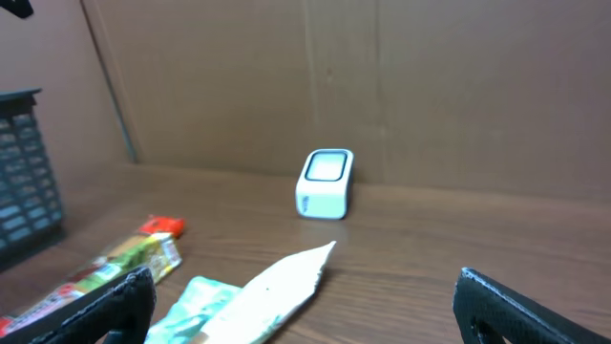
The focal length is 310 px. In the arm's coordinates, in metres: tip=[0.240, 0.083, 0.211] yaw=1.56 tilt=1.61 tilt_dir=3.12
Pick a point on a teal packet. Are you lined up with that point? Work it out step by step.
Teal packet: at (206, 295)
Spot straight below the gripper: below the image
Error right in the image: about -0.143 m
Error up in the image: about 0.216 m
Image right, in the arm's axes = (cos(yaw), sin(yaw)) = (cos(1.56), sin(1.56)) = (0.011, 1.000)
Image up, in the arm's axes = (-sin(yaw), cos(yaw)) = (-1.000, 0.011)
Move = error right * image right + error up * image up = -0.143 * (0.011, 1.000) + 0.216 * (-1.000, 0.011) = (-0.218, -0.141) m
New position = tip + move = (0.240, 0.083) + (-0.218, -0.141) = (0.022, -0.058) m
Distance to move = sqrt((-0.218)^2 + (-0.141)^2) = 0.260 m
Lined up (within 0.02 m)? 0.260 >= 0.02, so no
